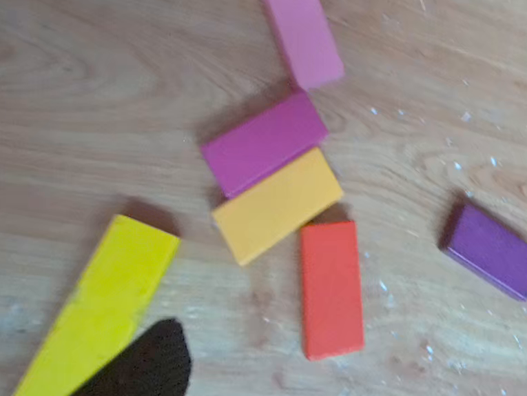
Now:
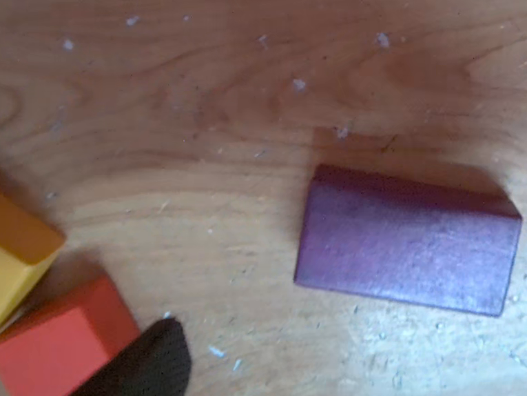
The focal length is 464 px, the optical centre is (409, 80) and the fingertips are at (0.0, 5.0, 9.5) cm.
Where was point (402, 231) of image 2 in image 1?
[496, 242]
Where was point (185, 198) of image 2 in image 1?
[396, 197]
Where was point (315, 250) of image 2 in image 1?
[460, 236]
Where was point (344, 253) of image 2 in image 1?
[470, 244]
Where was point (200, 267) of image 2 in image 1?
[391, 235]
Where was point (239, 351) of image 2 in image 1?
[394, 290]
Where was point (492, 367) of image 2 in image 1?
[509, 347]
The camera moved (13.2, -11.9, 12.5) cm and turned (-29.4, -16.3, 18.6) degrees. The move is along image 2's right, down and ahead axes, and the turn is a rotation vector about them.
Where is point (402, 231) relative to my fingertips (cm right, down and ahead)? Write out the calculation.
In image 1: (496, 242)
Lens distortion: small
Corrected for the turn = (496, 242) rotated by (29.4, 16.3, -18.6) degrees = (653, -59)
Shift in y = -59 − 231 = -290 px
Pixels from centre = -59 − 80 = -139 px
Depth = (focal length × move down − pixels from centre × move ahead) / shift = (464 × (-11.9) − (-139) × 12.5) / (-290) = (-5521.6 − (-1737.5)) / (-290) = -3784.1 / (-290) = 13.0 cm
Right of the camera ≈ -0.2 cm
Down from the camera ≈ 3.9 cm
Offset = (right, down, depth) − fingertips = (-0.2, 3.9, 13.0) − (0.0, 5.0, 9.5) = (-0.2, -1.1, 3.5) cm
Would closing now pinch that exact spot? no
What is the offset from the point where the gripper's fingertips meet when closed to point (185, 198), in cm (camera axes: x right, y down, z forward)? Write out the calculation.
In image 1: (396, 197)
Lens distortion: small
Corrected for the turn = (396, 197) rotated by (29.4, 16.3, -18.6) degrees = (532, -69)
Shift in x = 532 − 185 = 347 px
Pixels from centre = 532 − 409 = 123 px
Depth = (focal length × move right − pixels from centre × move ahead) / shift = (464 × 13.2 − 123 × 12.5) / 347 = (6124.8 − 1537.5) / 347 = 4587.3 / 347 = 13.2 cm
Right of the camera ≈ -6.4 cm
Down from the camera ≈ 3.1 cm
Offset = (right, down, depth) − fingertips = (-6.4, 3.1, 13.2) − (0.0, 5.0, 9.5) = (-6.4, -1.9, 3.7) cm
Would closing now pinch that exact spot? no
